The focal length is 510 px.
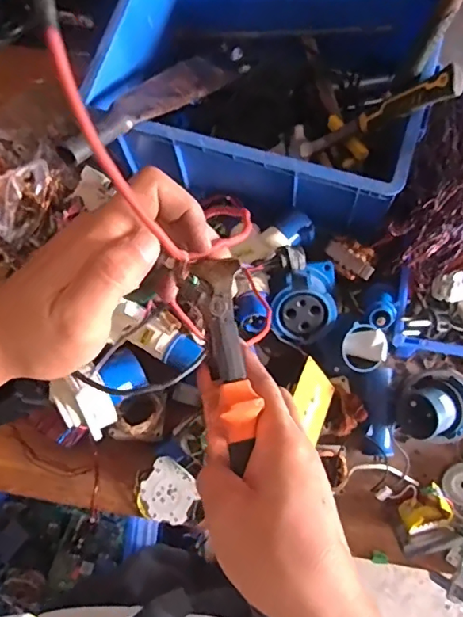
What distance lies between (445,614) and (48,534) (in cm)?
109.5

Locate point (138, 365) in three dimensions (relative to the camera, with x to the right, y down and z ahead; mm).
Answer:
(-132, 84, 733)

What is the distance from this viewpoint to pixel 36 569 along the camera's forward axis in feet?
3.953

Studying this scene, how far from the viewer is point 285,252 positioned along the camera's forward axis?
0.745 metres

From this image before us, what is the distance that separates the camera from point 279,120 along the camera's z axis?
956mm

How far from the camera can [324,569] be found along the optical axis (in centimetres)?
21.1

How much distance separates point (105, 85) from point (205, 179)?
0.638 feet

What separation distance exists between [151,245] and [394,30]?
812 mm

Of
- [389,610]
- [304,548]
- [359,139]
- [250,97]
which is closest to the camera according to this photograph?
[304,548]

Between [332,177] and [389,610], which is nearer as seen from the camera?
[332,177]

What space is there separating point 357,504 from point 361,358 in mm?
235

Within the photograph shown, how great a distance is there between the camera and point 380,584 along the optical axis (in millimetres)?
1329

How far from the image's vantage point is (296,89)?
36.63 inches

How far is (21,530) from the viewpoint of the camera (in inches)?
49.68

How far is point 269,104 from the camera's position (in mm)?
938

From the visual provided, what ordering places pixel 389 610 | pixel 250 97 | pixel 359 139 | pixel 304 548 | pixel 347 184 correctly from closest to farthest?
pixel 304 548 < pixel 347 184 < pixel 359 139 < pixel 250 97 < pixel 389 610

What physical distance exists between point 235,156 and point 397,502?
1.840 ft

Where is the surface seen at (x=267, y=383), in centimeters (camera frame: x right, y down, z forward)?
(2.0, 4.2, 27.5)

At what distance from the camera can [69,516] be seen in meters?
1.261

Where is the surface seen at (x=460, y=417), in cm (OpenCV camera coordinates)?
(33.7, 16.0, 71.2)

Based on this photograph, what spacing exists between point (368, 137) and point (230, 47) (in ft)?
1.005

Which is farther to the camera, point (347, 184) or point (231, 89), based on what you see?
point (231, 89)

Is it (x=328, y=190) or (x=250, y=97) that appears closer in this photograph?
(x=328, y=190)
